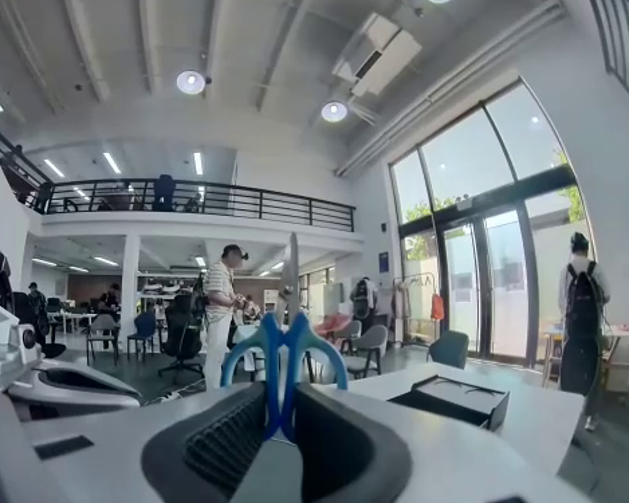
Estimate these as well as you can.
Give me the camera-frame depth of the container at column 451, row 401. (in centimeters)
40.2 centimeters.
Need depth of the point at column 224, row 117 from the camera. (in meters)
4.923 meters.
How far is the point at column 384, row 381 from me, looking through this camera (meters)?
0.708 meters.
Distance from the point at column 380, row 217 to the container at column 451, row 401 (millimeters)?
4955 millimeters.
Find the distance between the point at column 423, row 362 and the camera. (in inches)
121.7 inches.
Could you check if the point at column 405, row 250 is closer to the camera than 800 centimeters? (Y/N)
Y.
